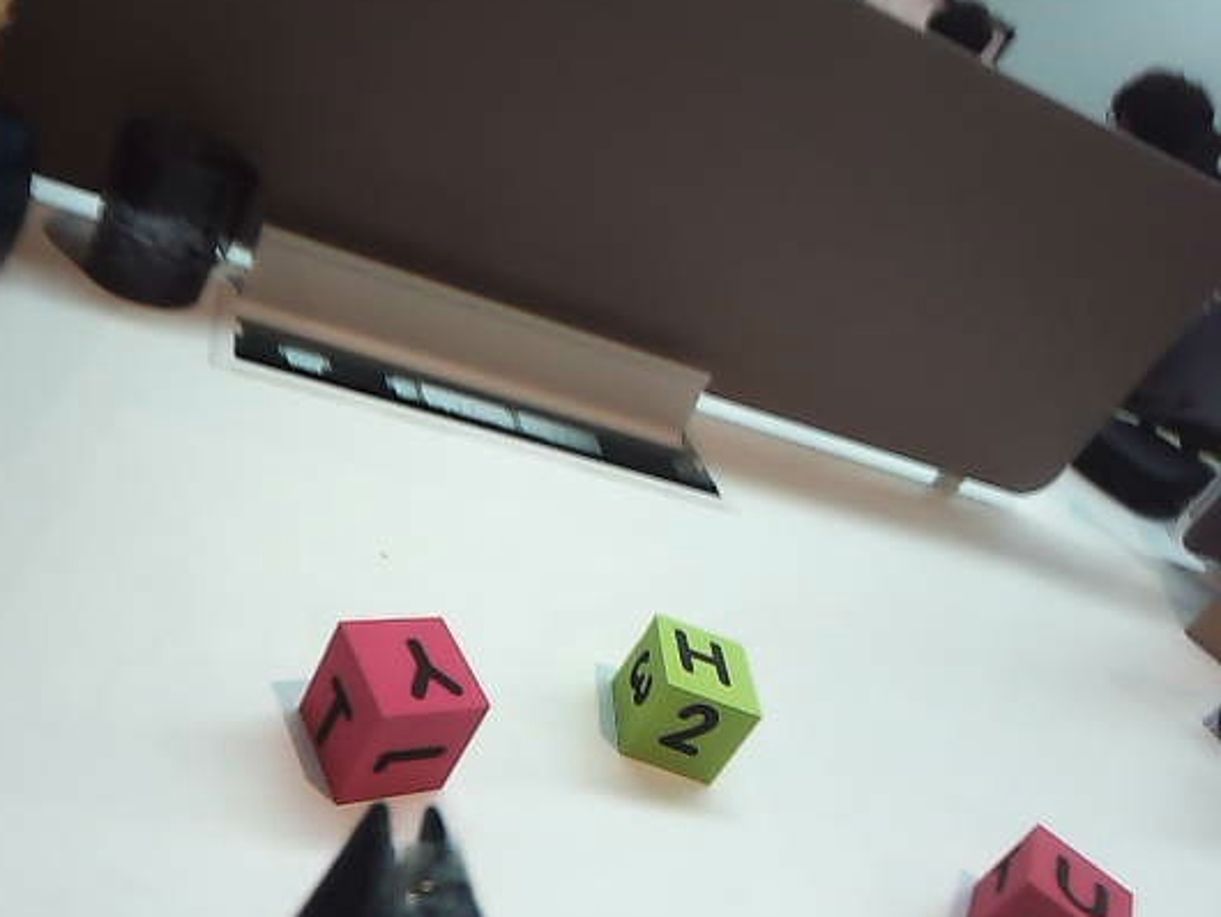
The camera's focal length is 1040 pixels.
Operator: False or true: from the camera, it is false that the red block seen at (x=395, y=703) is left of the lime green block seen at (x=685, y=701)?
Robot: false
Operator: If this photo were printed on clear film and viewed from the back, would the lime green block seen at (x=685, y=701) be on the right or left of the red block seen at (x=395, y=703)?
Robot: left
